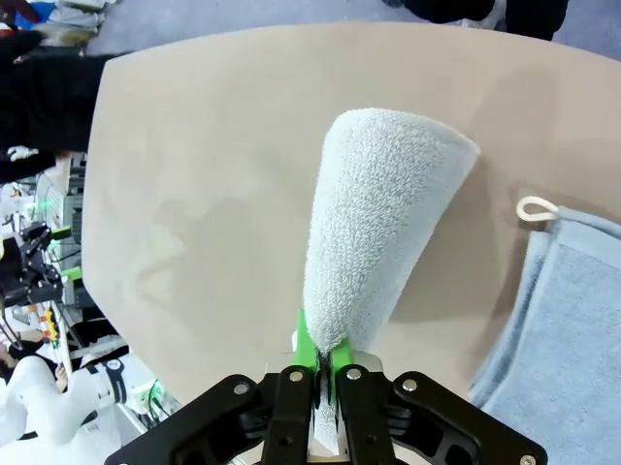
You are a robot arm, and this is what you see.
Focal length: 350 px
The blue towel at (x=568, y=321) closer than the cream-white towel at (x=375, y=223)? No.
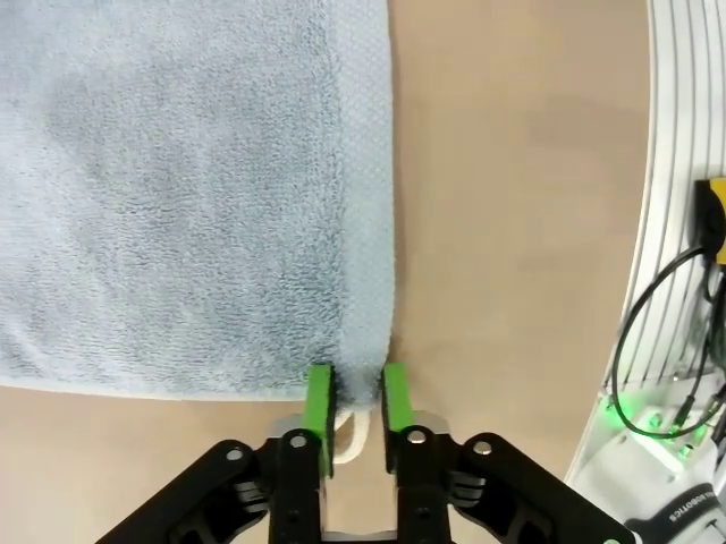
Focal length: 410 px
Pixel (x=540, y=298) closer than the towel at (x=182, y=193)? No.
